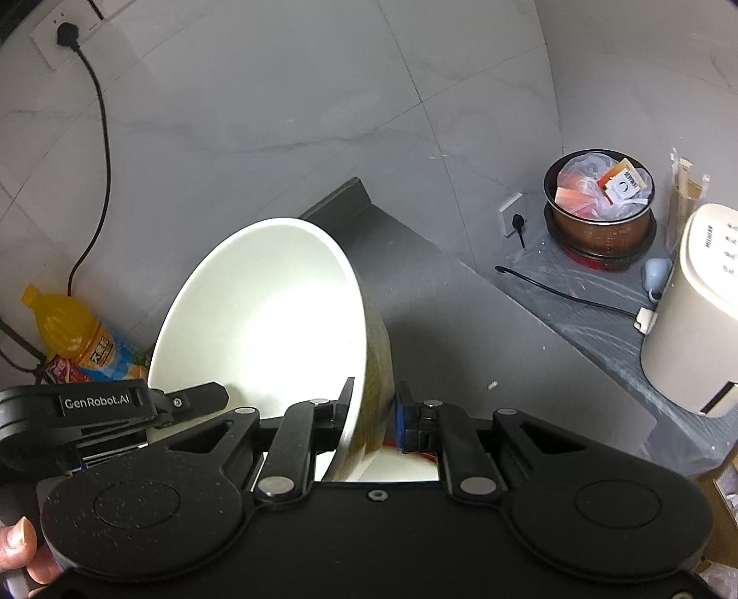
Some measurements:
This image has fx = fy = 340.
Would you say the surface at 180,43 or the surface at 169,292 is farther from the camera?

The surface at 169,292

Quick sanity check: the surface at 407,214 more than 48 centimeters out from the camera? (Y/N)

Y

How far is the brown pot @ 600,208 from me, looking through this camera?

49.9 centimeters

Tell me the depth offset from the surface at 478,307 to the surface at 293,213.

15.0 centimeters

